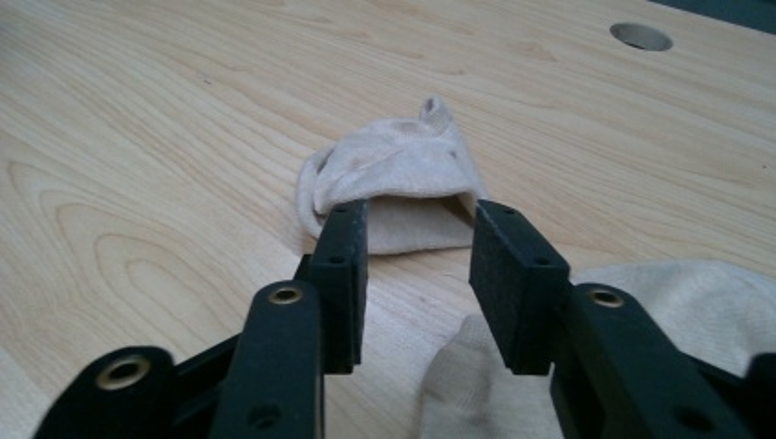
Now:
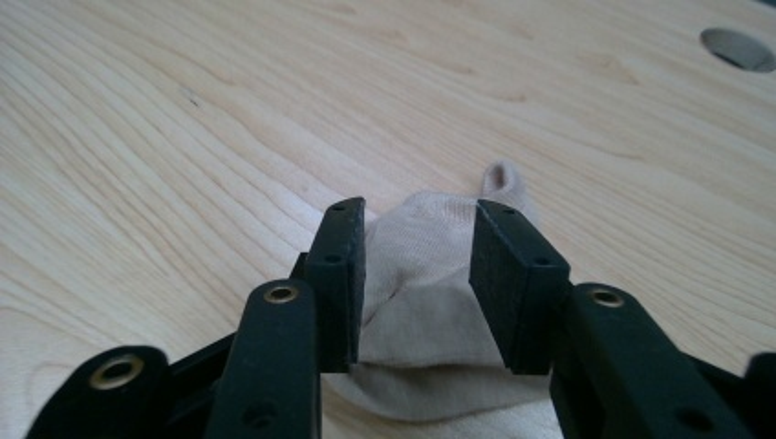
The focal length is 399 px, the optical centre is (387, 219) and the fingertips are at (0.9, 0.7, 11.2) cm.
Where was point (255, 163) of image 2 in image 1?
[254, 117]
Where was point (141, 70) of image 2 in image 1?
[167, 63]
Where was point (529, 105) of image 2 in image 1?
[467, 76]
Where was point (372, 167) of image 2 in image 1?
[342, 117]
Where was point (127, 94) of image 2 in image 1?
[157, 78]
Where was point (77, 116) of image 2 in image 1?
[121, 93]
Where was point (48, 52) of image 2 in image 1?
[98, 54]
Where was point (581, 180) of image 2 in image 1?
[504, 121]
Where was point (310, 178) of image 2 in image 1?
[295, 125]
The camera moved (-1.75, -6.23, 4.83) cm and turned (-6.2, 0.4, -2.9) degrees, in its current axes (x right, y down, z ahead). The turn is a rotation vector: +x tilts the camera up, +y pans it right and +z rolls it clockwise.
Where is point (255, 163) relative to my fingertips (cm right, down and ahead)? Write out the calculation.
Match in image 1: (254, 117)
Lens distortion: small
Corrected for the turn = (254, 117) rotated by (6.2, -0.4, 2.9) degrees = (253, 62)
Disparity in y = 62 - 163 = -101 px
Pixels from centre = 62 - 219 = -157 px
Depth = (focal length × move down - pixels from centre × move ahead) / disparity = (399 × (-6.23) - (-157) × 4.83) / (-101) = (-2485.77 - (-758.31)) / (-101) = -1727.46 / (-101) = 17.1 cm
Right of the camera = (x - centre x) × depth / focal length = (255 - 387) × 17.1 / 399 = -5.7 cm
Down from the camera = (y - centre y) × depth / focal length = (163 - 219) × 17.1 / 399 = -2.4 cm
From the fingertips = (right, down, depth) - fingertips = (-5.7, -2.4, 17.1) - (0.9, 0.7, 11.2) = (-6.6, -3.1, 5.9) cm
Would the fingertips close on that exact spot? no
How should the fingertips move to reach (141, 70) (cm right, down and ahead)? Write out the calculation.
Match in image 1: (167, 63)
Lens distortion: small
Corrected for the turn = (167, 63) rotated by (6.2, -0.4, 2.9) degrees = (162, -2)
Disparity in y = -2 - 70 = -72 px
Pixels from centre = -2 - 219 = -221 px
Depth = (focal length × move down - pixels from centre × move ahead) / disparity = (399 × (-6.23) - (-221) × 4.83) / (-72) = (-2485.77 - (-1067.43)) / (-72) = -1418.34 / (-72) = 19.7 cm
Right of the camera = (x - centre x) × depth / focal length = (141 - 387) × 19.7 / 399 = -12.1 cm
Down from the camera = (y - centre y) × depth / focal length = (70 - 219) × 19.7 / 399 = -7.4 cm
From the fingertips = (right, down, depth) - fingertips = (-12.1, -7.4, 19.7) - (0.9, 0.7, 11.2) = (-13.0, -8.1, 8.5) cm
Would the fingertips close on that exact spot? no
